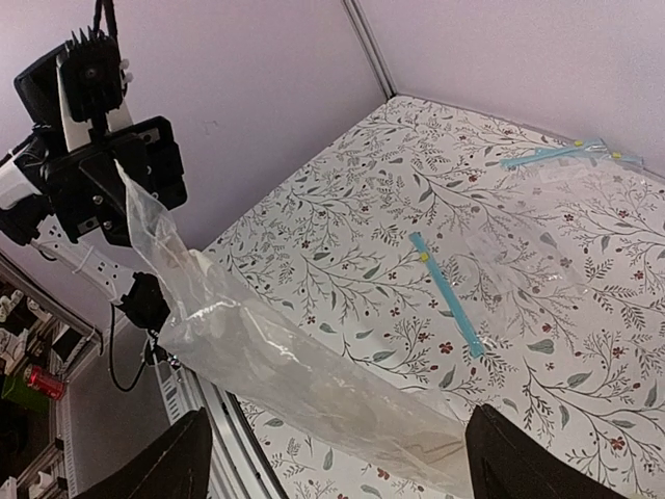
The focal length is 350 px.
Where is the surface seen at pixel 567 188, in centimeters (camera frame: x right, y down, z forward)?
(36.9, -9.3, 47.1)

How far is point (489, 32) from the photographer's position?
52.9 centimetres

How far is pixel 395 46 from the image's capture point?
76.6 centimetres

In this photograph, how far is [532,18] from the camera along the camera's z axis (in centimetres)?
43.4

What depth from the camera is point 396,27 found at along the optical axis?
712 mm

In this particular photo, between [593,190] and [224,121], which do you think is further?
[224,121]

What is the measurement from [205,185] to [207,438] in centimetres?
76.5

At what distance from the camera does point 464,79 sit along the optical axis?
0.68 metres

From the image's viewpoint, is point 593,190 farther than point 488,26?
No

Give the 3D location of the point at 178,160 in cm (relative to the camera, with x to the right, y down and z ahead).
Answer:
(-11.7, -6.5, 24.3)

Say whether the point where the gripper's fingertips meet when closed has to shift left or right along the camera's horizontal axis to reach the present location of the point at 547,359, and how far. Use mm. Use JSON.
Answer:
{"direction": "right", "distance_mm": 246}

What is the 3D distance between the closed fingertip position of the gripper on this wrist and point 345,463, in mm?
349

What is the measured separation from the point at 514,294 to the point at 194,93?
0.71 metres

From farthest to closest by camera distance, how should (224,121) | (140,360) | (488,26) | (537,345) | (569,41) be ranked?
(224,121) → (140,360) → (488,26) → (569,41) → (537,345)

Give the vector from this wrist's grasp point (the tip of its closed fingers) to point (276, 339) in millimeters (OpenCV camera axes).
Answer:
(-25, -14, 52)

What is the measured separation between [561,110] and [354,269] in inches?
18.81

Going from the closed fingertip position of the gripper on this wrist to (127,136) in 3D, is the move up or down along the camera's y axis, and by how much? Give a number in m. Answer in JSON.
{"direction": "up", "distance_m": 0.128}

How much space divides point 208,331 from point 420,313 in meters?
0.36

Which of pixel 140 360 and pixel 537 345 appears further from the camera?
pixel 140 360

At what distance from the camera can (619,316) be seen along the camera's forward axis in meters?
0.33

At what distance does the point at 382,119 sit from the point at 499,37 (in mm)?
360

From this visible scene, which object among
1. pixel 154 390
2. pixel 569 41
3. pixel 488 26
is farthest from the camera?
pixel 154 390

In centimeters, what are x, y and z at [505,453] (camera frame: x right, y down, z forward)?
(4.1, 4.9, 6.8)

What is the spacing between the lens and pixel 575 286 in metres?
0.38

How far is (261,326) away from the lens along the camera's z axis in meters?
0.15

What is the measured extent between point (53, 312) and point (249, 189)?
1.942 feet

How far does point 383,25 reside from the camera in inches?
29.01
